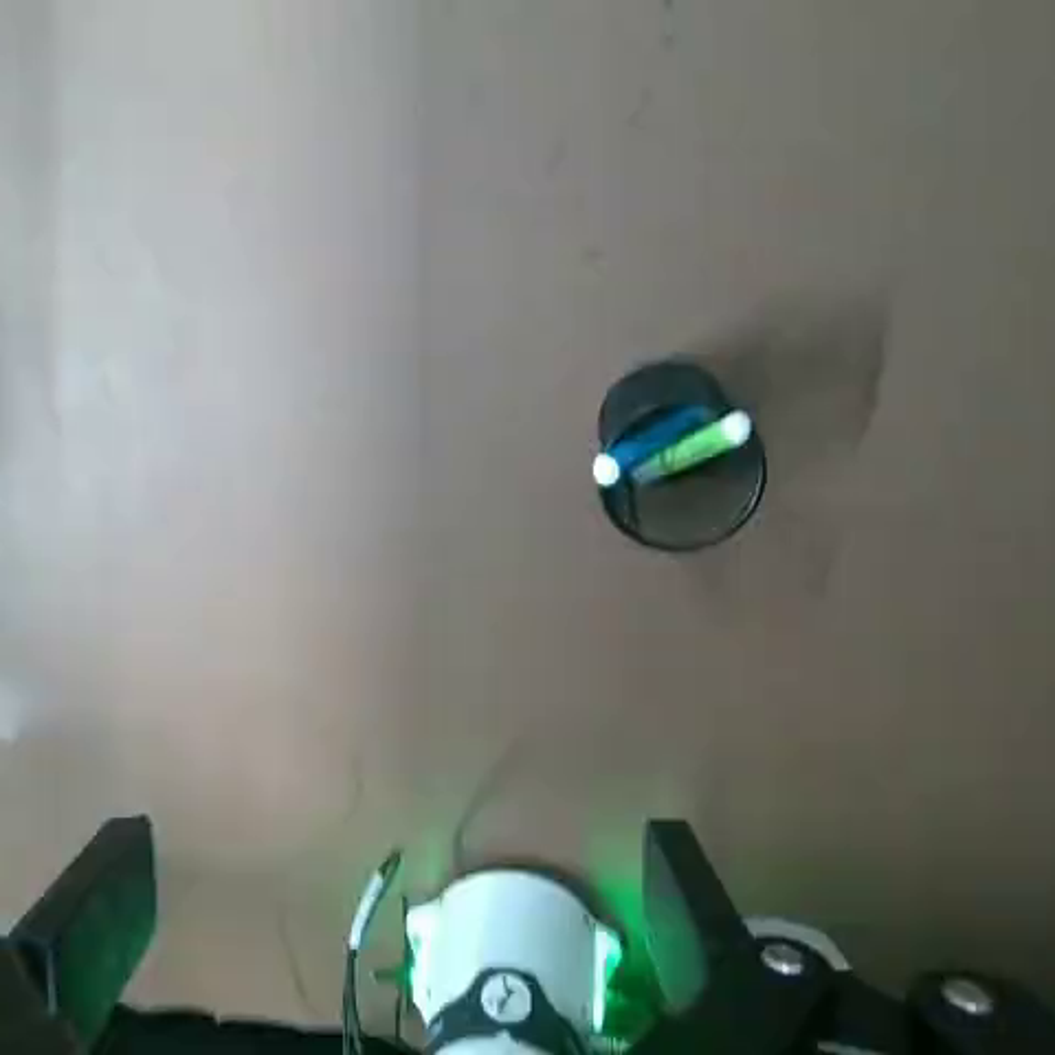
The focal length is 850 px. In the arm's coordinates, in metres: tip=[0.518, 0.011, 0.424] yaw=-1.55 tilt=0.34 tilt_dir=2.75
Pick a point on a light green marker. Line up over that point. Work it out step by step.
Light green marker: pixel (719, 438)
Spot straight below the gripper: (531, 344)
Offset right in the image ~ 0.104 m
Offset up in the image ~ -0.025 m
Image right, in the arm's axes = (cos(yaw), sin(yaw)) = (cos(-1.55), sin(-1.55)) = (0.021, -1.000)
Image up, in the arm's axes = (-sin(yaw), cos(yaw)) = (1.000, 0.021)
Move = offset right * image right + offset up * image up = 0.104 * (0.021, -1.000) + (-0.025) * (1.000, 0.021) = (-0.023, -0.105) m
Target = tip + move = (0.518, 0.011) + (-0.023, -0.105) = (0.495, -0.094) m
Distance to move = sqrt((-0.023)**2 + (-0.105)**2) = 0.107 m
Lined up before moving (within 0.02 m)? 0.107 >= 0.02, so no
